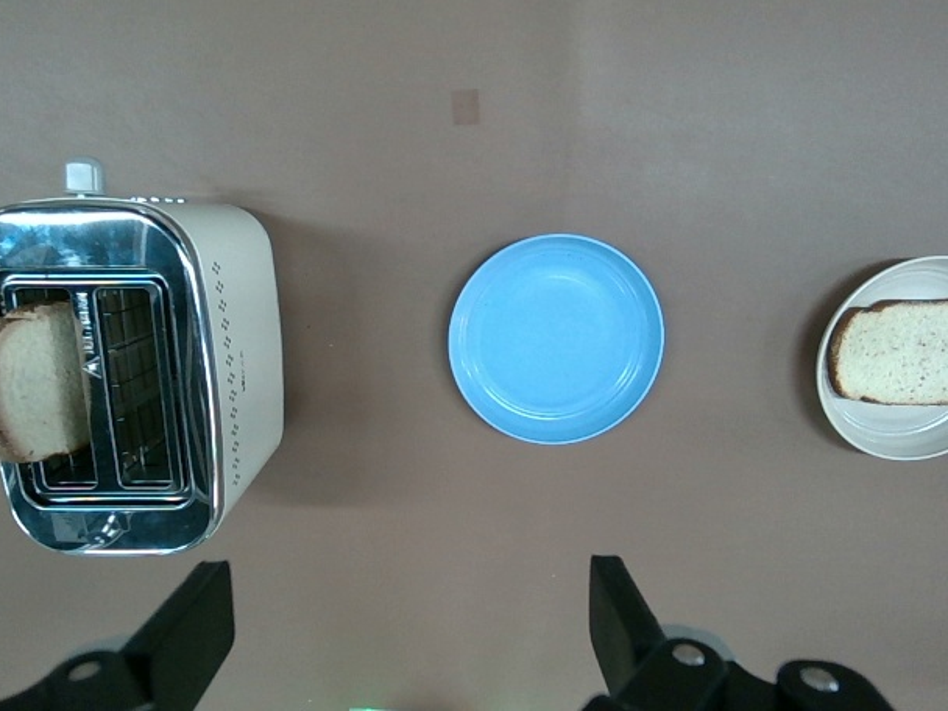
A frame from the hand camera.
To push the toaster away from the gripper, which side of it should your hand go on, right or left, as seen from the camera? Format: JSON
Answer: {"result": "right"}
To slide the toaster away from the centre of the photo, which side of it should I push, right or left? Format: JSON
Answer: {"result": "right"}
